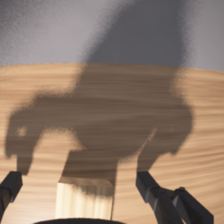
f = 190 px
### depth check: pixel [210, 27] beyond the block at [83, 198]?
yes

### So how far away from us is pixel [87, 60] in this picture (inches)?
I'd say 6.7 inches.

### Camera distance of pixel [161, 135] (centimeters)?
17.2 centimeters, roughly.

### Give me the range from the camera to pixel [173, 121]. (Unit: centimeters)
About 17.6 centimeters.

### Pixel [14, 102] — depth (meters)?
About 0.153 meters.

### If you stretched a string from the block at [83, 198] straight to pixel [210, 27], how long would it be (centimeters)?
~23.3 centimeters

